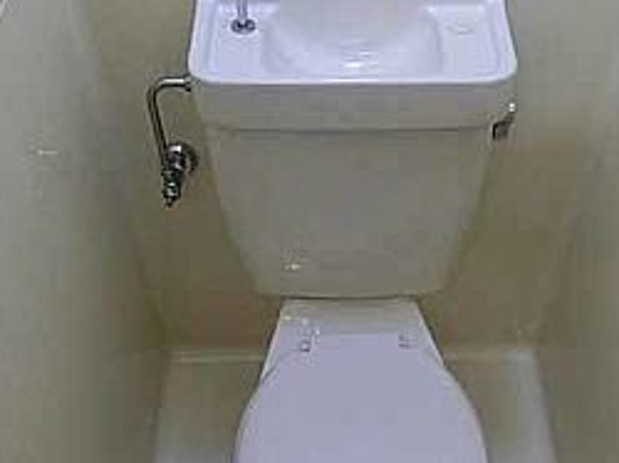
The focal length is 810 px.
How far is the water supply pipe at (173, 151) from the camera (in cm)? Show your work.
Endpoints: (164, 76), (178, 202)
True size ~ 19.9 cm
Size in the image = sqrt((178 - 164)**2 + (202 - 76)**2) = 127 px
Depth = focal length * true size / size in the image = 810 * 19.9 / 127 = 126.9 cm
